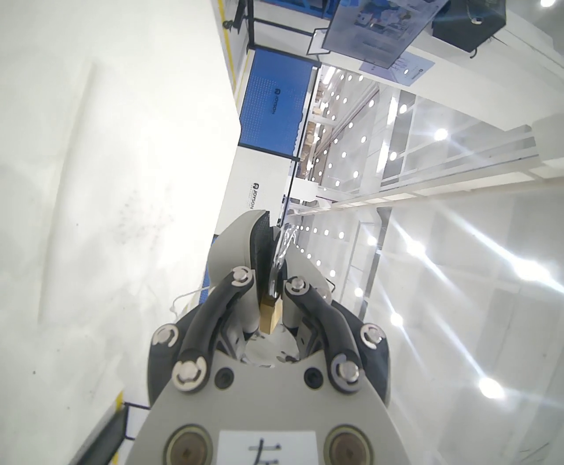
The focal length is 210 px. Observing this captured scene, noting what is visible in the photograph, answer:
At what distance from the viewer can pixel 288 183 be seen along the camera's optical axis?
3389 mm

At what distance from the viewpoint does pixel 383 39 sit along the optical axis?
78.40 inches

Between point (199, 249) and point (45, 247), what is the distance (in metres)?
0.469

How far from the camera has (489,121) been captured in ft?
10.806

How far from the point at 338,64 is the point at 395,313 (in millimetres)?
6060

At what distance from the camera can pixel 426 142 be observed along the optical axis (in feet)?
16.188

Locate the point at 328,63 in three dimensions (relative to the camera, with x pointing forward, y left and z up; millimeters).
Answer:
(3114, -839, 2603)

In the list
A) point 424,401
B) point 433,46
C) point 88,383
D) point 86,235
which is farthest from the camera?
point 424,401

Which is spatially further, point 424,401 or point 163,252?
point 424,401

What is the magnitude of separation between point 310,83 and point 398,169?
3.812 metres

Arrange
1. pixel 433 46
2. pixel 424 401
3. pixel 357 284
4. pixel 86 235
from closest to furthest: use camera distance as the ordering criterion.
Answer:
pixel 86 235, pixel 433 46, pixel 424 401, pixel 357 284

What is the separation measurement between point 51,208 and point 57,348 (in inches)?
5.11

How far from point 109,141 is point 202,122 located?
0.221 metres

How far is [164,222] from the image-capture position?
1.027 feet

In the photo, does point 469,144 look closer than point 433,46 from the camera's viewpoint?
No

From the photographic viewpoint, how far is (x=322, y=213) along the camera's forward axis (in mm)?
8737

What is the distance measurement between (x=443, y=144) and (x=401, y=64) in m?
2.734

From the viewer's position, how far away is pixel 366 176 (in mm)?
6549

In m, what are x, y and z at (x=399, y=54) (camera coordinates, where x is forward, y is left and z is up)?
(2.093, -1.335, 1.892)

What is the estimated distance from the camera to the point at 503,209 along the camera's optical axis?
388.1 cm

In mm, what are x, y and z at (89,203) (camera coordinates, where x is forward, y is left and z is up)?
(167, 153, 24)

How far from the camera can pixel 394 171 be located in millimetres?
5820

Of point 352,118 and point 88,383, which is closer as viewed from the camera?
point 88,383
